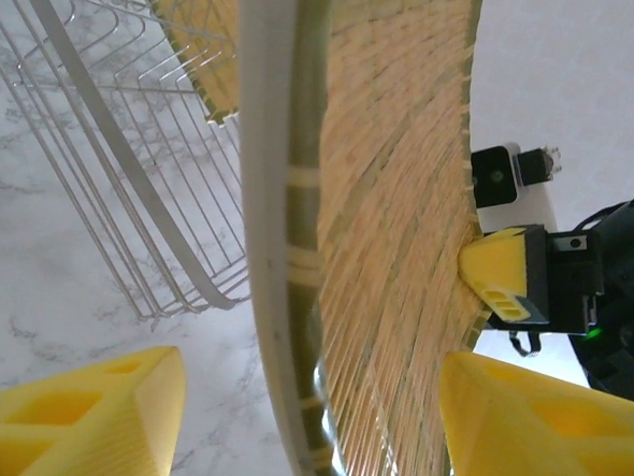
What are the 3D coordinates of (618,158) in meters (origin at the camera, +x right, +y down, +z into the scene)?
(0.433, -0.114, 0.607)

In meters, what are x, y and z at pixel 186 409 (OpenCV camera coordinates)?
(-0.108, 0.141, 0.342)

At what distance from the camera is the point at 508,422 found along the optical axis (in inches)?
2.53

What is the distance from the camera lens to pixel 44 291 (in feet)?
0.922

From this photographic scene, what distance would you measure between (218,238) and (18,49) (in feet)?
0.793

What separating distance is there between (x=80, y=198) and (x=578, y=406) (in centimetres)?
35.7

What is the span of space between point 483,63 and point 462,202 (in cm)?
50.9

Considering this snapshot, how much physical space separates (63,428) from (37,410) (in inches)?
0.45

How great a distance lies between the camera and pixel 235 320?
43.8 centimetres

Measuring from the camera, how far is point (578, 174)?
0.630m

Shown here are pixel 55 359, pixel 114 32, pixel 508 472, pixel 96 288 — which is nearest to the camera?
pixel 508 472

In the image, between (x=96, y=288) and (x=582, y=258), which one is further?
(x=96, y=288)

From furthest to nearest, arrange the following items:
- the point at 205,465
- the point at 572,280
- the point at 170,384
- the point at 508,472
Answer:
the point at 205,465, the point at 572,280, the point at 170,384, the point at 508,472

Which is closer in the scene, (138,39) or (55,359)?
(55,359)

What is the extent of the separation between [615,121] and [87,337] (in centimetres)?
70.0

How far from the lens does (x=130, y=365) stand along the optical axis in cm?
8.1

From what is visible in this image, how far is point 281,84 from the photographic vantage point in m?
0.054

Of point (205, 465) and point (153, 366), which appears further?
point (205, 465)

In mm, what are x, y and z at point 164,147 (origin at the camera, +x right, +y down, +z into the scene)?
(-162, -96, 445)

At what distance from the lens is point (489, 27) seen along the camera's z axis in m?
0.621

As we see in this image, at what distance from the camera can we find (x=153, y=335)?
1.125 ft

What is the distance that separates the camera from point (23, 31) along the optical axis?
0.346 meters

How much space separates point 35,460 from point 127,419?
13 millimetres
